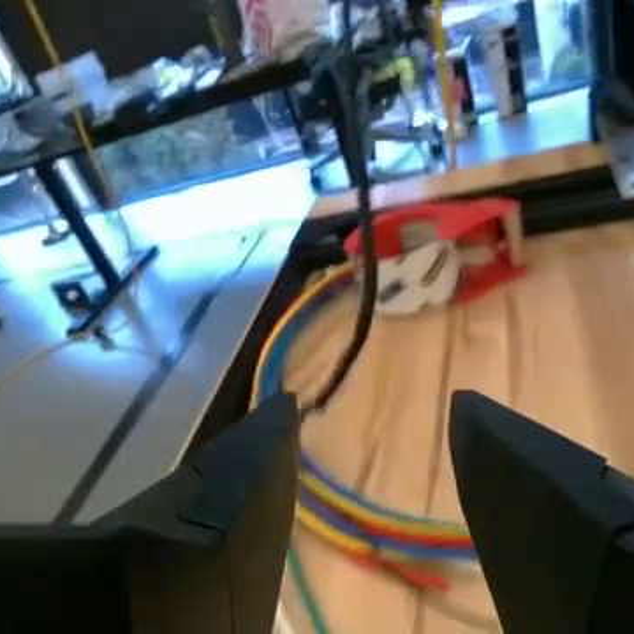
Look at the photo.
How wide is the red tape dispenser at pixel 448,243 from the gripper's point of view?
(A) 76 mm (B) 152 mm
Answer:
A
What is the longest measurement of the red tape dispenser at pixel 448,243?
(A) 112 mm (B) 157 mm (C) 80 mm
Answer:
A
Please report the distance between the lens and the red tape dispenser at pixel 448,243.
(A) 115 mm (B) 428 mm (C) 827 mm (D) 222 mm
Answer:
B
